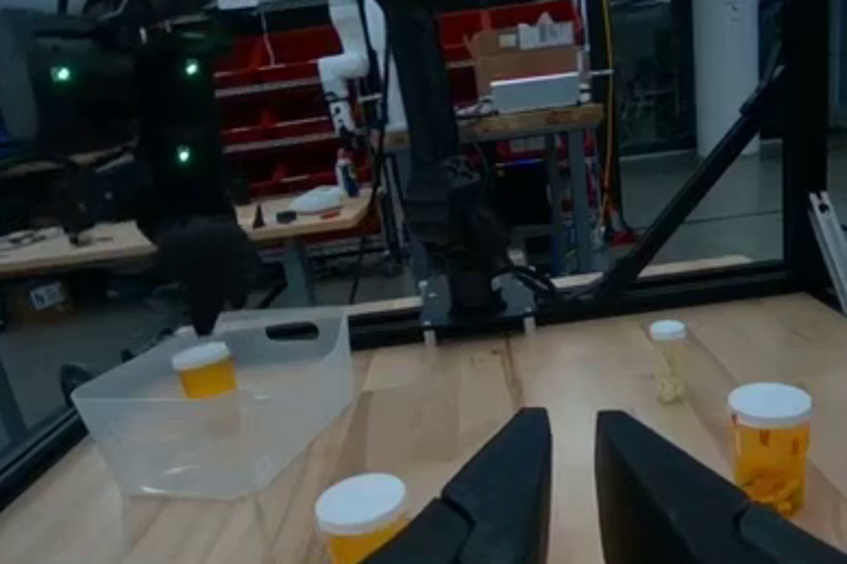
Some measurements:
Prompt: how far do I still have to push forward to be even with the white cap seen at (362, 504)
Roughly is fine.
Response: around 20 centimeters

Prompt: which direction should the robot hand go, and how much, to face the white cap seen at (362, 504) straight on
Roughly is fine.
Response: 9 centimeters left; 15 centimeters down

